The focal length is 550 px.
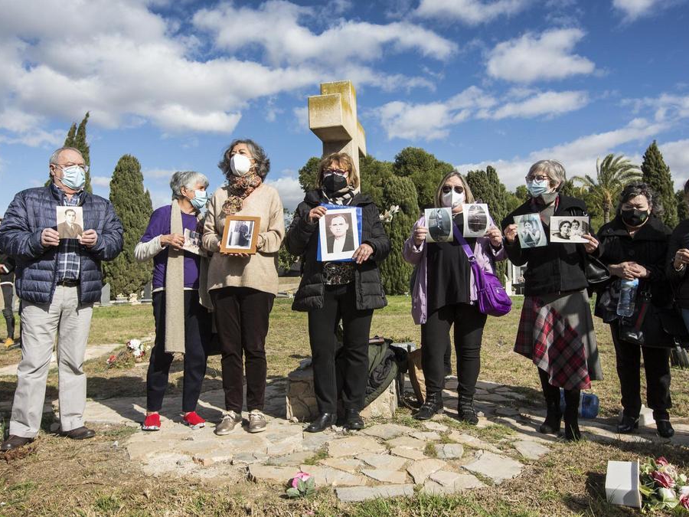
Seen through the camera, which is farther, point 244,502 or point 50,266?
point 50,266

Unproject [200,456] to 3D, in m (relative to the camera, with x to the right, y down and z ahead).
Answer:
(-0.95, 1.32, 3.68)

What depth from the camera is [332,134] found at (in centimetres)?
541

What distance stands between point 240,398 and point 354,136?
2.83 m

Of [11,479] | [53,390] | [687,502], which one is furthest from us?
[53,390]

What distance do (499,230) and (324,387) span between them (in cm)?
189

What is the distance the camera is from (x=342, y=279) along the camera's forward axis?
4.22m

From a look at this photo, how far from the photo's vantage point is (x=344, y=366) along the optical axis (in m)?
4.38

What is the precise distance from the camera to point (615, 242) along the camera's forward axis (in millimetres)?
4260

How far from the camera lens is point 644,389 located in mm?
5333

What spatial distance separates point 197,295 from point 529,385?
11.8ft

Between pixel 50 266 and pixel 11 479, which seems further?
pixel 50 266

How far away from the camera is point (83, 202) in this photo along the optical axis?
14.1 feet

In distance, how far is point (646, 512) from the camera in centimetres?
268

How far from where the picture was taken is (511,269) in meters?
35.2

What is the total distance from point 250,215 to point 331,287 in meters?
0.84

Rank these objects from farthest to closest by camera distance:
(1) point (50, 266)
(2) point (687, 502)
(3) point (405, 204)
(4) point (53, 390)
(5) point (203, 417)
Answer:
(3) point (405, 204)
(4) point (53, 390)
(5) point (203, 417)
(1) point (50, 266)
(2) point (687, 502)

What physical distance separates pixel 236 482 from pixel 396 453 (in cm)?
106

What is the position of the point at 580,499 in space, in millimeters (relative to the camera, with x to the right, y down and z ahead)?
(1233, 1258, 2835)

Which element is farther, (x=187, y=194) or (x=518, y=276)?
(x=518, y=276)

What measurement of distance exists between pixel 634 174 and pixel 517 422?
41.9 metres

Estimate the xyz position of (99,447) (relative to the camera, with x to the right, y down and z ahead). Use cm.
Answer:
(-175, 135, 397)

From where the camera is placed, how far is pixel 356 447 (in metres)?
3.76
